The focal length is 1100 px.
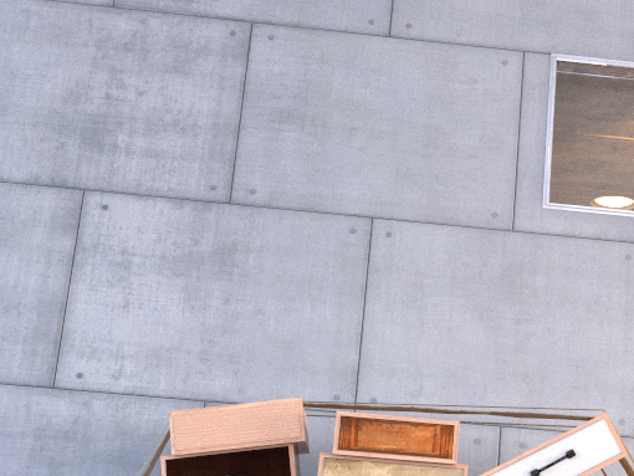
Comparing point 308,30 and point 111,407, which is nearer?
point 111,407

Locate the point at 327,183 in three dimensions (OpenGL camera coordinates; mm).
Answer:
(39, 193, -3933)

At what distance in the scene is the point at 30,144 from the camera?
399cm

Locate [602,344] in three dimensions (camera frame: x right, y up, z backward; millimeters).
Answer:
(993, -371, -3749)

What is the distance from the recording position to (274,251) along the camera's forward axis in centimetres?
387

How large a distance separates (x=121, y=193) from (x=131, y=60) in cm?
50

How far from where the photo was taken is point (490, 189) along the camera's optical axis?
3914mm

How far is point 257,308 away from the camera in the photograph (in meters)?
3.81

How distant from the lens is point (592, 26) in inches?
161

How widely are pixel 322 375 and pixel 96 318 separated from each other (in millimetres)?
787

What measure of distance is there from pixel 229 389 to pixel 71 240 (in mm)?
753

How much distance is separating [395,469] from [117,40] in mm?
1999

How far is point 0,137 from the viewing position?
400 centimetres

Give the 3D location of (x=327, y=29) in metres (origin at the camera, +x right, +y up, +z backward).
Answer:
(0.04, 0.76, -4.10)

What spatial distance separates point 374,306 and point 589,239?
2.65 ft

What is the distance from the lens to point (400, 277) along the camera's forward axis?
12.6 ft

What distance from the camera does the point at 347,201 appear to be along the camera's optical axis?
391 centimetres

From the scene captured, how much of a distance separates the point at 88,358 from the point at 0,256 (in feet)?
1.54

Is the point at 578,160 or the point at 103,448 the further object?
the point at 578,160

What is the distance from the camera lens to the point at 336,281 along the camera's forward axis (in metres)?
3.83

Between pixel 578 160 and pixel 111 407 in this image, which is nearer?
pixel 111 407
